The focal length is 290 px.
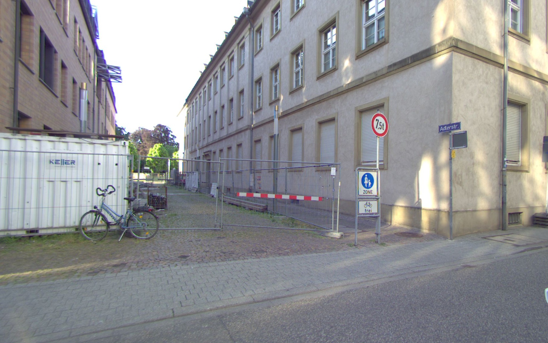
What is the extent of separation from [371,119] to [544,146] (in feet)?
24.2

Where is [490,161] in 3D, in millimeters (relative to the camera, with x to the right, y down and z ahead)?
(6679, -296, 8816)

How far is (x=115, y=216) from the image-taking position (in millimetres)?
6826

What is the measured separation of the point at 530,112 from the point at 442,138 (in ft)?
16.1

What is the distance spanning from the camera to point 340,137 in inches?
474

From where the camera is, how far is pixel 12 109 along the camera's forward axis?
9198 millimetres

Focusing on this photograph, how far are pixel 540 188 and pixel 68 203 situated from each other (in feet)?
49.8

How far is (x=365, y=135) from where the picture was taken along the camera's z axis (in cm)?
1100

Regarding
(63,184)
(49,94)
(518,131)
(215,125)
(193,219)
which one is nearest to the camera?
(63,184)

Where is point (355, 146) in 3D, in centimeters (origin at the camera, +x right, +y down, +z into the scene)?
(319, -95, 1124)

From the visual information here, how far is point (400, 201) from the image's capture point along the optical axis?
9.22 meters

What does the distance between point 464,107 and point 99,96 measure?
35.1 meters

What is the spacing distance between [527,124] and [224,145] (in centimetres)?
2174

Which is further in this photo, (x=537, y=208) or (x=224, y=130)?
(x=224, y=130)

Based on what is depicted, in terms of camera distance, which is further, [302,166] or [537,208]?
[302,166]

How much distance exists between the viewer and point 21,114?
11.1m

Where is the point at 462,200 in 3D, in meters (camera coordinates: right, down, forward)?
(5.38, 0.79, 8.17)

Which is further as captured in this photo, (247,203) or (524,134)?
(247,203)

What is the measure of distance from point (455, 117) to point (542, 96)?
219 inches

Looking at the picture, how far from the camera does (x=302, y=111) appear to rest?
14.9m

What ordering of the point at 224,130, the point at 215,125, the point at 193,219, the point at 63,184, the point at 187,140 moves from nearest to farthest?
the point at 63,184 < the point at 193,219 < the point at 224,130 < the point at 215,125 < the point at 187,140

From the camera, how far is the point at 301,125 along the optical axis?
588 inches

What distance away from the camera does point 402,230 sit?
8.09 metres
